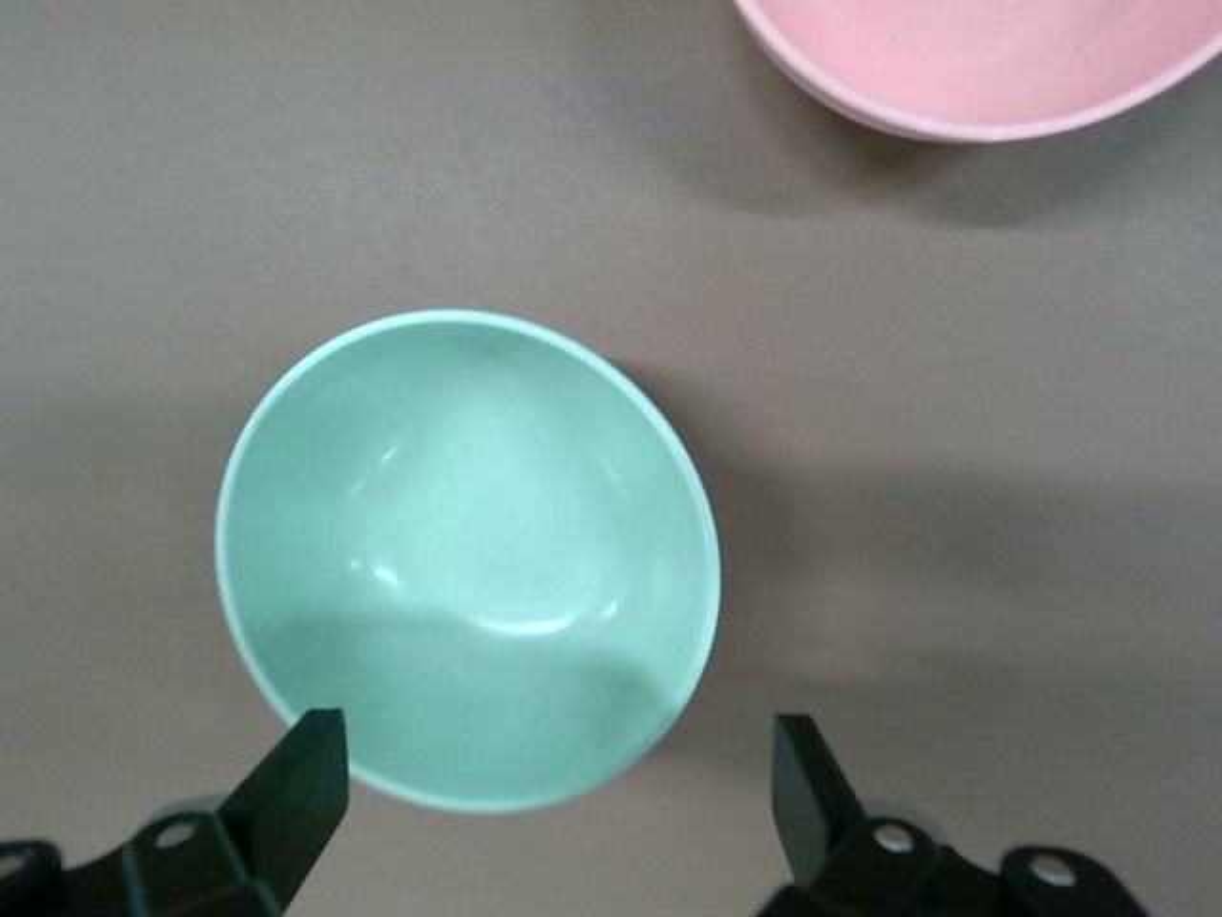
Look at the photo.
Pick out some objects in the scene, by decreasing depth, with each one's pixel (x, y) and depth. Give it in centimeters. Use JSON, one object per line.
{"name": "mint green bowl", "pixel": [470, 537], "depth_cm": 24.0}
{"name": "pink bowl", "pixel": [919, 69], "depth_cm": 19.5}

